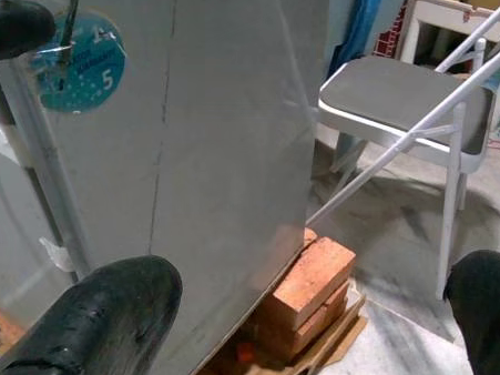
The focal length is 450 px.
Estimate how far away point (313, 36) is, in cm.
60.0
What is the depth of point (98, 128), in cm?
35.0
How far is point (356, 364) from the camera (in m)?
0.948
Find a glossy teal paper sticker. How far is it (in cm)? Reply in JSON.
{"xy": [85, 62], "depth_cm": 31.8}
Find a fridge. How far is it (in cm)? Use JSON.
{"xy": [222, 153], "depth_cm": 51.4}
